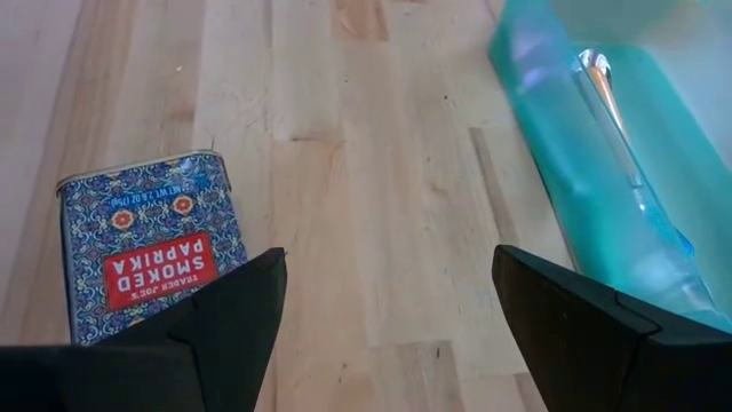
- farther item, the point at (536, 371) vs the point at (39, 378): point at (536, 371)
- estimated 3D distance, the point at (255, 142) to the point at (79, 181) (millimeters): 94
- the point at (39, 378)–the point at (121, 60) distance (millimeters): 255
